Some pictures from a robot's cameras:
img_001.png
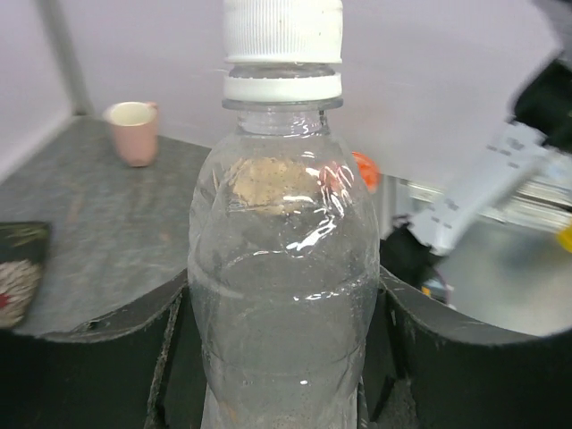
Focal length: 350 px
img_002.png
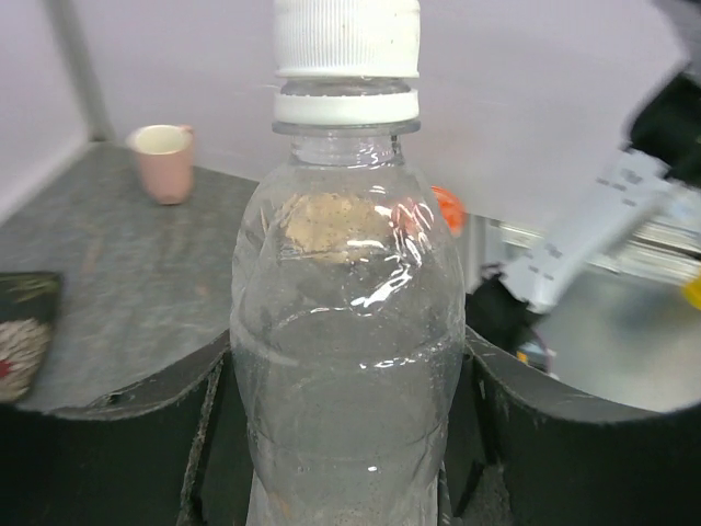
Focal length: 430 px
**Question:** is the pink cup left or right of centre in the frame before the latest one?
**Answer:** Left.

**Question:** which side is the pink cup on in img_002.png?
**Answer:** Left.

